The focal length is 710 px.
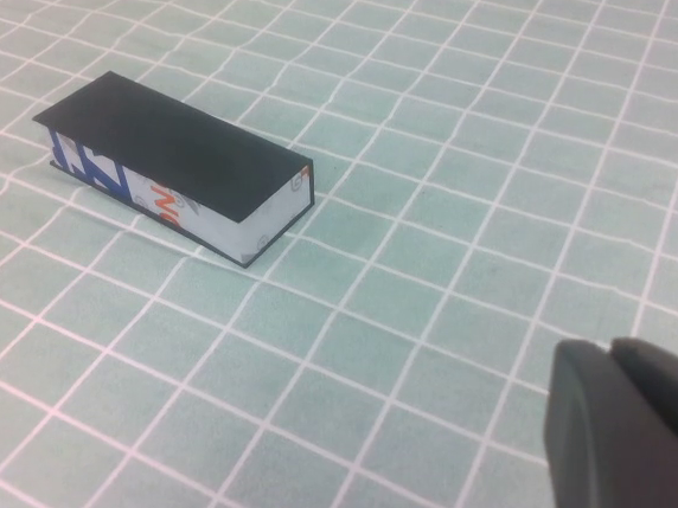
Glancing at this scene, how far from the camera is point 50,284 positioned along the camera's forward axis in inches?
15.75

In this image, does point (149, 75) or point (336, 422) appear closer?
point (336, 422)

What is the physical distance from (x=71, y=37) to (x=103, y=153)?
0.212 m

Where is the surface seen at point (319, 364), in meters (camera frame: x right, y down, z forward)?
(-0.010, 0.056, 0.362)

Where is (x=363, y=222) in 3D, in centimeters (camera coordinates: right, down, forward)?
(1.5, -2.0, 43.4)

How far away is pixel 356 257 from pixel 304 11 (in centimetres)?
29.0

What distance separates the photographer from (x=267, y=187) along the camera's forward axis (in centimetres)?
40.4

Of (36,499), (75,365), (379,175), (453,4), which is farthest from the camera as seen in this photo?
(453,4)

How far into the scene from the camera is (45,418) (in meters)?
0.342

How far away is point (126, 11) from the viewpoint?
0.614 m

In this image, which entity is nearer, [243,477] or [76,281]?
[243,477]

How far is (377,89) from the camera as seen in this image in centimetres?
53.0

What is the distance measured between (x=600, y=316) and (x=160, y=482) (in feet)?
0.777

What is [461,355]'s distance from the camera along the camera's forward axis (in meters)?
0.364

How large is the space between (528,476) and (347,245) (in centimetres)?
16.4

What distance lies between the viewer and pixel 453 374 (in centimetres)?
35.6

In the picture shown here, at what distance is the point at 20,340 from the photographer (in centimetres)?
37.4

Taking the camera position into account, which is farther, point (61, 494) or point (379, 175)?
point (379, 175)

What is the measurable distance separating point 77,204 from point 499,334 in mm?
267

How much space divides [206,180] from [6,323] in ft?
0.434

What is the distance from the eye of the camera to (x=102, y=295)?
0.394 meters

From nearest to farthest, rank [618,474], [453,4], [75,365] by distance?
[618,474] < [75,365] < [453,4]

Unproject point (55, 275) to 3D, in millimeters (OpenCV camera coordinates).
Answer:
(-161, 12, 405)
